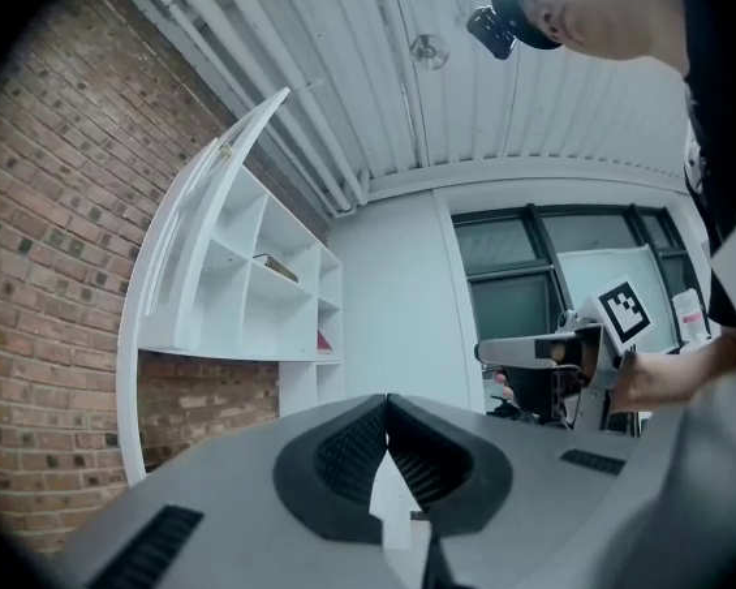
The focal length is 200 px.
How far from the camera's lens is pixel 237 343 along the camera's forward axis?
508mm

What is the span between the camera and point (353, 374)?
1.370 metres

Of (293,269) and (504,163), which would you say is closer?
(293,269)

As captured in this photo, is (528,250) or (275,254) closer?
(275,254)

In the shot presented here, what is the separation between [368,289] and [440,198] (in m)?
1.077

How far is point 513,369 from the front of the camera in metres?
0.184

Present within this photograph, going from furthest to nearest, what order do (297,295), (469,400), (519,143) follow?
(519,143)
(469,400)
(297,295)

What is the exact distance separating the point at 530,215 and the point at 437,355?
175.4cm

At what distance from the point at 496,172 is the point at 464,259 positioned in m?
0.895

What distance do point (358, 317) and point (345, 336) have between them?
180 millimetres

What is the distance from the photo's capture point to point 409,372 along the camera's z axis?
1265 millimetres

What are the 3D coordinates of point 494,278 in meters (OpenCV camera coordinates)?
(1.132, -0.153, 1.567)

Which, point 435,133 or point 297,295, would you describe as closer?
point 297,295

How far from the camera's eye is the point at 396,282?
1500 millimetres

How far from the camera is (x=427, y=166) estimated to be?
164.4 cm

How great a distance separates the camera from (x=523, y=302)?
1.497 meters

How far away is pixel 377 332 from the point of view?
1.417 meters

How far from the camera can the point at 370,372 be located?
52.75 inches

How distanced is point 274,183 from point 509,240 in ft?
7.052

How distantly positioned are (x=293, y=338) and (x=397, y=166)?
5.661 feet

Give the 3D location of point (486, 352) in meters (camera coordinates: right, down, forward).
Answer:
(0.123, 0.060, 0.179)

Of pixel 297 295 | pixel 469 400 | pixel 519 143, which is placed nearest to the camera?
pixel 297 295

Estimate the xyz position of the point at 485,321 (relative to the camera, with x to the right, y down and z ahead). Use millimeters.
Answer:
(1042, 236, 1568)
